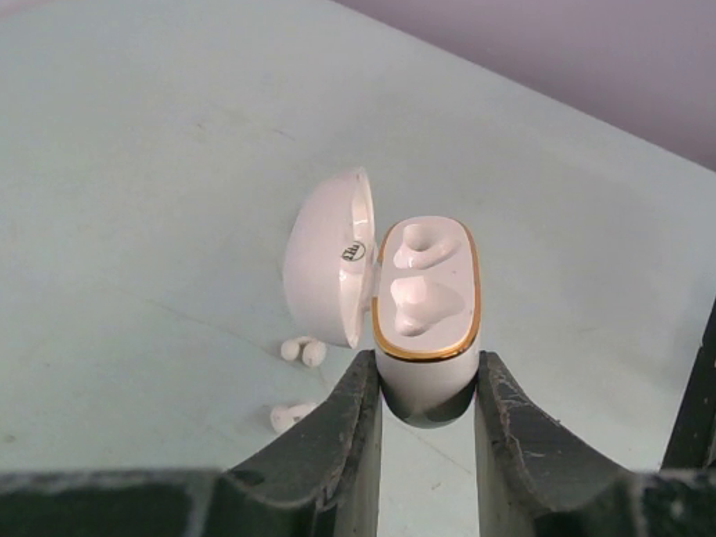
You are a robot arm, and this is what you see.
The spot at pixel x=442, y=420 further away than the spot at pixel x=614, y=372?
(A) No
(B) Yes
A

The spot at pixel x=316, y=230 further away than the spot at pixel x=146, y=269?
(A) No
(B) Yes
A

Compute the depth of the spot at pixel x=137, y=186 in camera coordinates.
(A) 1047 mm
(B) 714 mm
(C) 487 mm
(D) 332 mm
C

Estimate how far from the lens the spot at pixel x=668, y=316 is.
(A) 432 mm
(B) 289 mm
A

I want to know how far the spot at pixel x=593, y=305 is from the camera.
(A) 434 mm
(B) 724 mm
A

